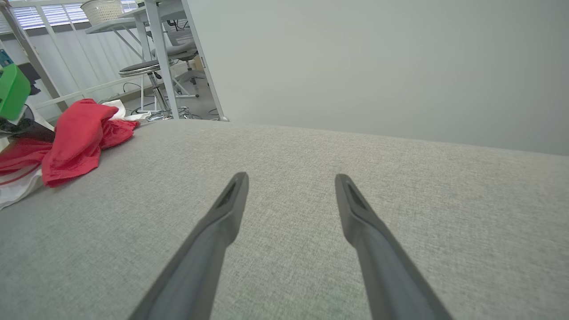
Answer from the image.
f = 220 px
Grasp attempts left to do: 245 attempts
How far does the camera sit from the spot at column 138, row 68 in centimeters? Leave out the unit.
120.1
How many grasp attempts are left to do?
245 attempts
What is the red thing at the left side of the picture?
It is a crumpled piece of red cloth.
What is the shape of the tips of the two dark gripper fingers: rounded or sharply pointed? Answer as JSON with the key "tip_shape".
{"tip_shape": "rounded"}
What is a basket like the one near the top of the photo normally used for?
It is normally used for holding or carrying things.
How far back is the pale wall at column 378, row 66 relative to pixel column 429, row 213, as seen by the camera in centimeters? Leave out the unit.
27.6
